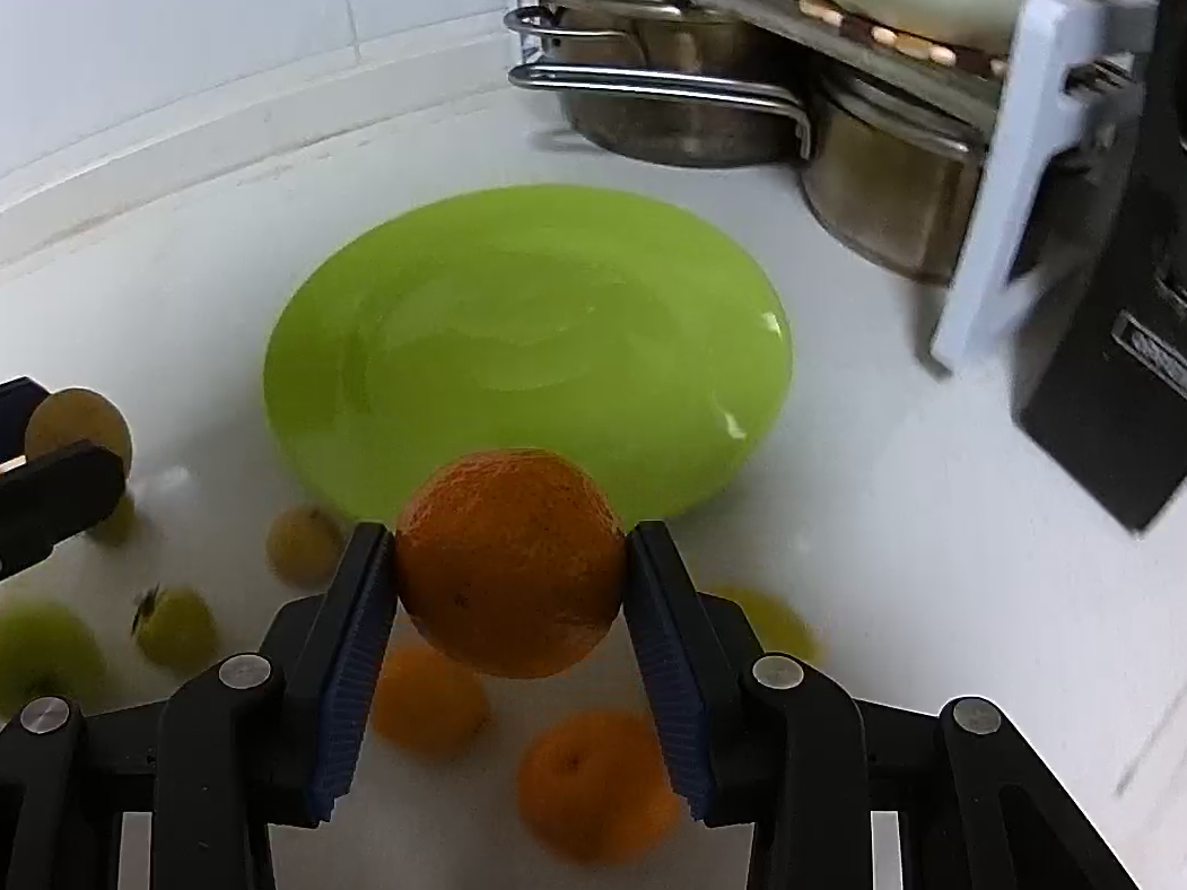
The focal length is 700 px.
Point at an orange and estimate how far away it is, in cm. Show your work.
Location: (508, 546)
Endpoints: (395, 563), (625, 563)
Size in the image = 625 - 395 = 230 px
Real size ~ 3.7 cm
Depth = focal length * real size / size in the image = 700 * 3.7 / 230 = 11.3 cm
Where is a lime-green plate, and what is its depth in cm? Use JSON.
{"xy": [596, 326], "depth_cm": 30.7}
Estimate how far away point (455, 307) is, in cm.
32.5
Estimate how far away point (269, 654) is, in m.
0.082
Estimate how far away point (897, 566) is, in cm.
20.7
